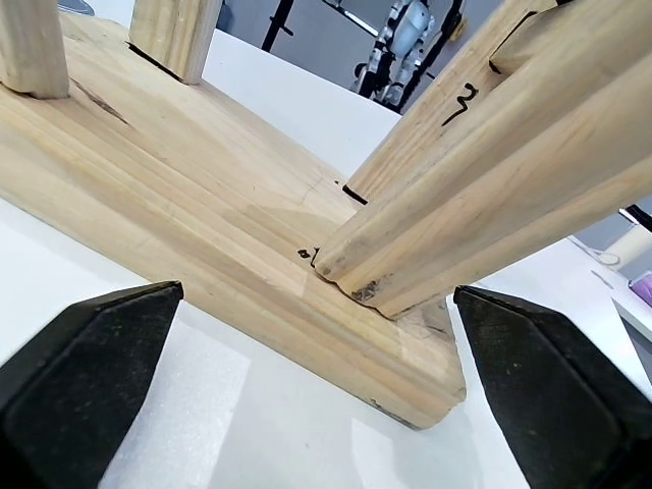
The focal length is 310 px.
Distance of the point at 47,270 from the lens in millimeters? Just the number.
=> 95
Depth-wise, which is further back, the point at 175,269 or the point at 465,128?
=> point at 175,269
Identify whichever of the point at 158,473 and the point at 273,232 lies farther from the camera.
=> point at 273,232
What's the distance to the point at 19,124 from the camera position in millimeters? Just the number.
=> 94
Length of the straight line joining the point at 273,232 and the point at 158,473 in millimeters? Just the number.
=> 83
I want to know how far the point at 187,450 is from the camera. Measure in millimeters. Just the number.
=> 82
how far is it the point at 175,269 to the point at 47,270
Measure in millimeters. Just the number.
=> 36
